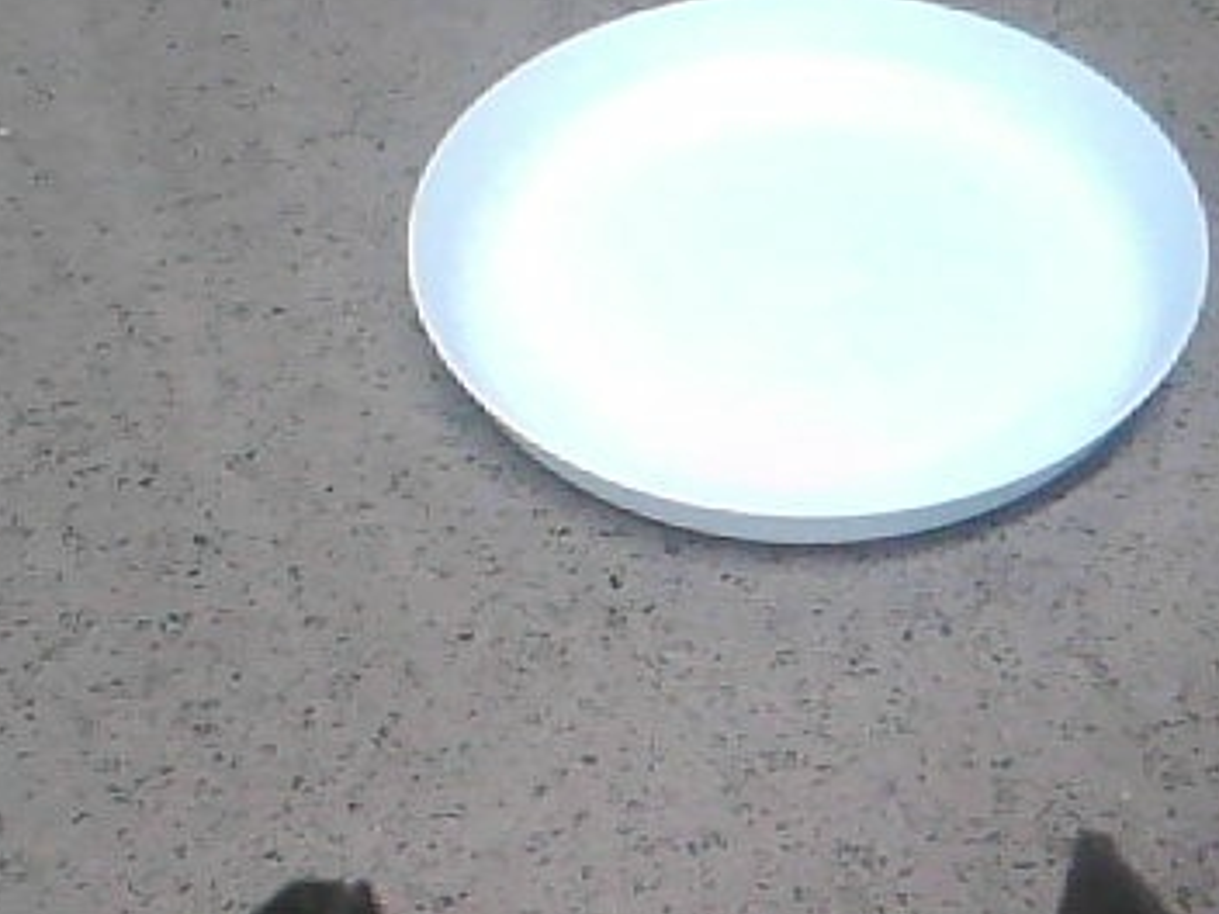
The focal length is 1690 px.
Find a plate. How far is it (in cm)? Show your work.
Pixel: (801, 261)
Opposite edges: (410, 266), (1206, 266)
Size in the image = 1206 - 410 = 796 px
True size ≈ 17.9 cm
Depth = focal length * true size / size in the image = 1690 * 17.9 / 796 = 38.0 cm
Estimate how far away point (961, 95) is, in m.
0.44
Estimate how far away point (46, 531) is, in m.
0.36
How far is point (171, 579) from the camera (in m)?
0.36
